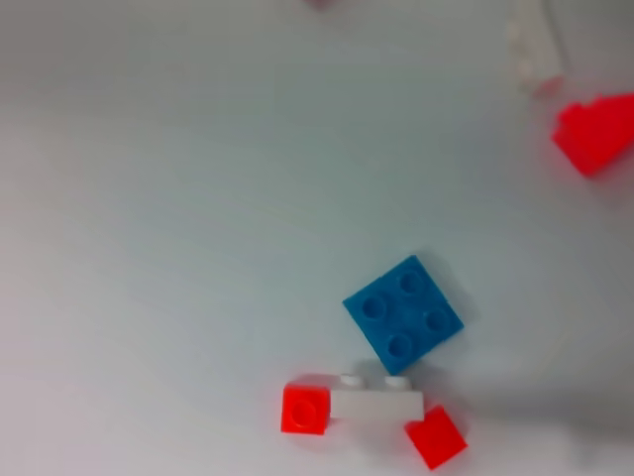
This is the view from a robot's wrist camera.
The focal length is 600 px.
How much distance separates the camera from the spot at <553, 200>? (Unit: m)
0.219

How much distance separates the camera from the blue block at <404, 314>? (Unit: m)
0.208

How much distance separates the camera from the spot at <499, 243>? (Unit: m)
0.218

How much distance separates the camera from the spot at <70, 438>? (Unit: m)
0.213

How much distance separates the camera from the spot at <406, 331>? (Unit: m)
0.207

